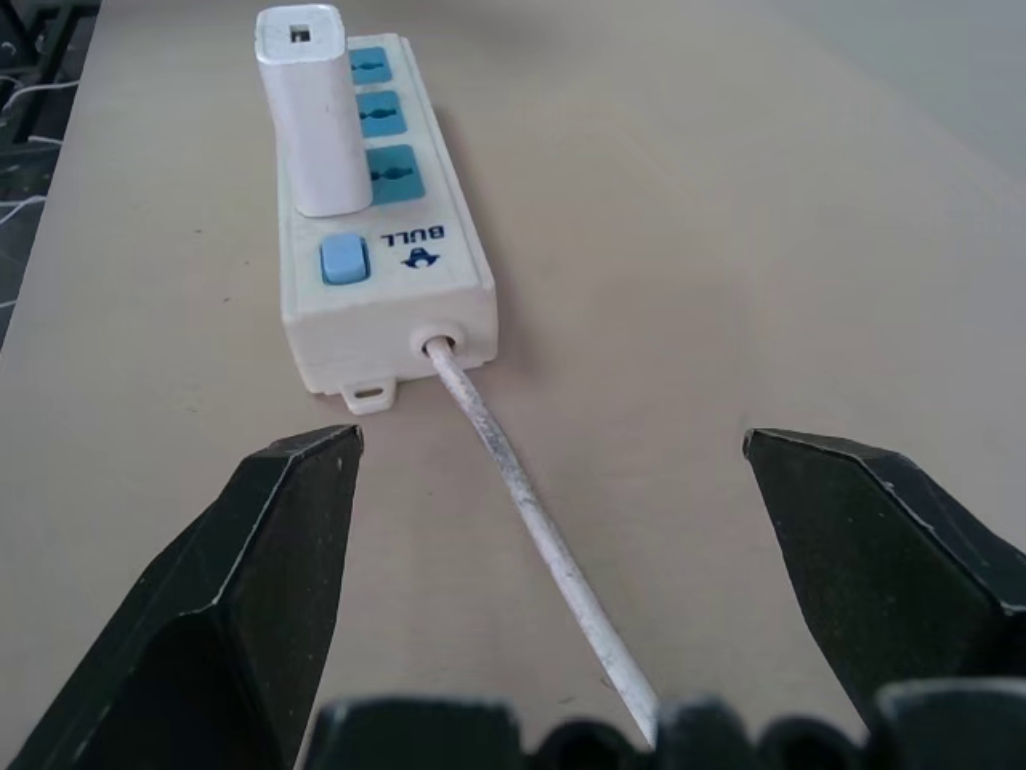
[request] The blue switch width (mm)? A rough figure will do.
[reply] 13 mm
